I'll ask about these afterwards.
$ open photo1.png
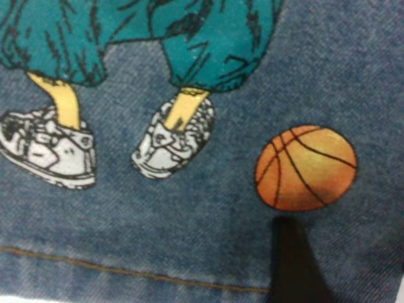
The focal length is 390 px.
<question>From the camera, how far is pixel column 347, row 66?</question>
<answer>4.1 inches</answer>
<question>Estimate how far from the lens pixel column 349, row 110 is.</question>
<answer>4.3 inches</answer>
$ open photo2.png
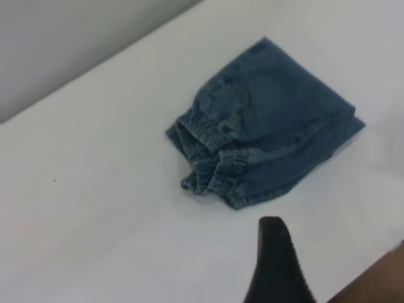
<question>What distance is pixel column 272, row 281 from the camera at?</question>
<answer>3.5 inches</answer>
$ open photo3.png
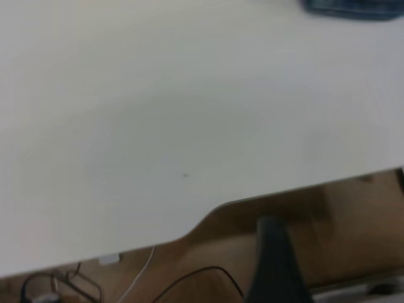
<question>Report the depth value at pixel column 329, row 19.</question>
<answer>16.2 inches</answer>
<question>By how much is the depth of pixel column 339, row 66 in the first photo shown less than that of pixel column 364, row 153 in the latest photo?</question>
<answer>10.6 inches</answer>
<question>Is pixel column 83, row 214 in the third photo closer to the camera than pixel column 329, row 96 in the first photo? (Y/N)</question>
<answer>N</answer>
